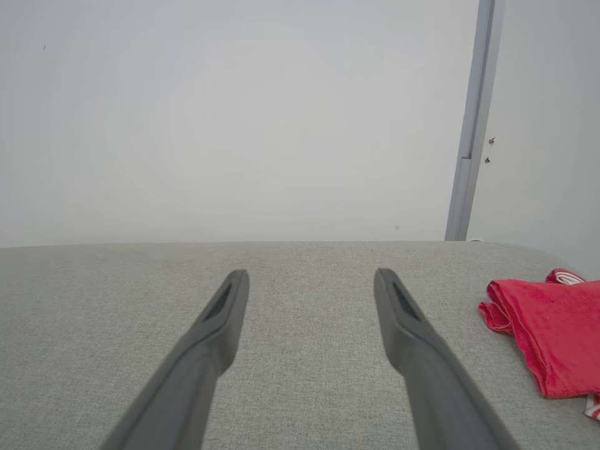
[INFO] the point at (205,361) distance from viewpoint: 7.5 centimeters
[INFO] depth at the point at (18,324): 34.1 centimeters
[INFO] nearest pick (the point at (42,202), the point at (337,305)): The point at (337,305)
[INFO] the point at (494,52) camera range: 55.9 centimeters
